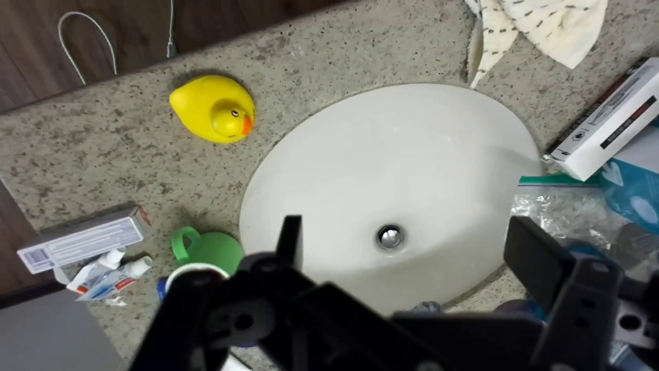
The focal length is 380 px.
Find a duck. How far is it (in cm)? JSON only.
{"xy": [213, 109], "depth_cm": 40.0}
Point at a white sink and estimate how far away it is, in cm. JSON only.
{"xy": [396, 150], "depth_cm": 50.3}
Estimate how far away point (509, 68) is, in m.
0.459
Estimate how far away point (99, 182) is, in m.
0.454
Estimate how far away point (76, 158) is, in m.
0.441
